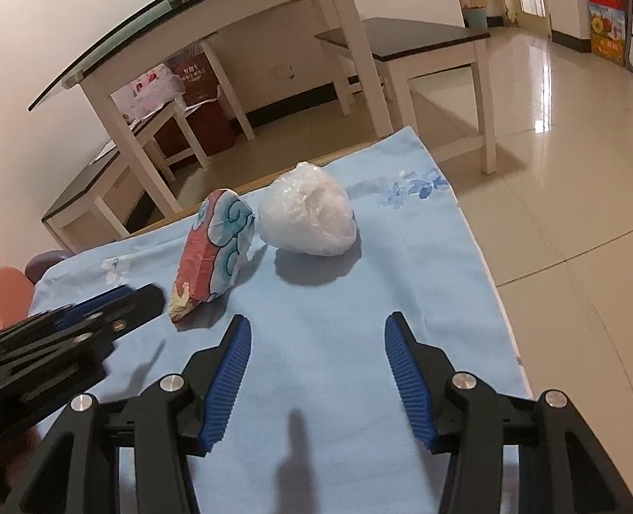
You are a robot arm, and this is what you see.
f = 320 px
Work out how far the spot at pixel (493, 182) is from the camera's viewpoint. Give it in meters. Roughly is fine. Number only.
0.87
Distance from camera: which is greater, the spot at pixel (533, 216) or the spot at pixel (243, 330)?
spot at pixel (533, 216)
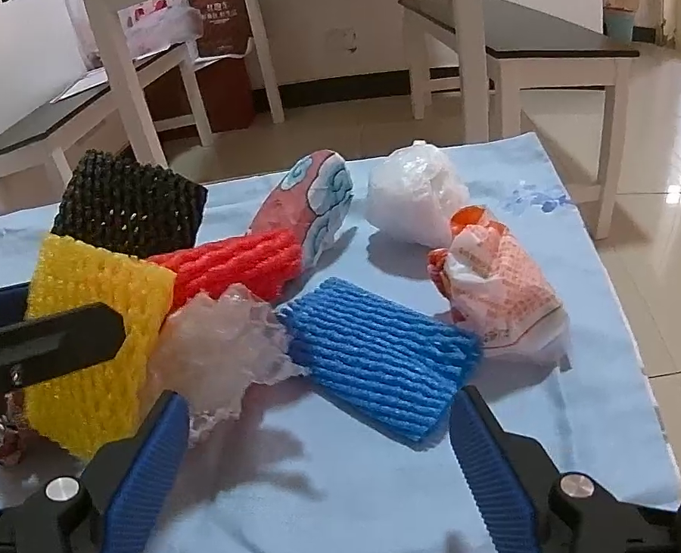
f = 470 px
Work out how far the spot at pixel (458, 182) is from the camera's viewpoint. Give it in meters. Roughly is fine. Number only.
0.25
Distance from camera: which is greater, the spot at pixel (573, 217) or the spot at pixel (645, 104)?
spot at pixel (645, 104)
